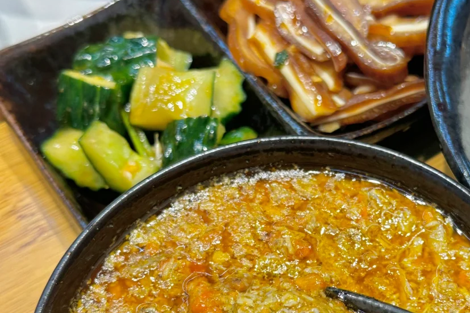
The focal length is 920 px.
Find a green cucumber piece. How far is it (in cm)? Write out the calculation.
Position in the image: (170, 96)
Endpoints: (130, 107), (213, 84)
Size in pixels = √((213 - 130)² + (107 - 84)²) = 86 px
Actual size ≈ 2.7 cm
Distance from the camera = focal length · actual size / size in pixels = 920 · 2.7 / 86 = 28.9 cm
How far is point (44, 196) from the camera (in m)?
0.293
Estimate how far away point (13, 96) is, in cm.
29.6
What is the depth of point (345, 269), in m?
0.233
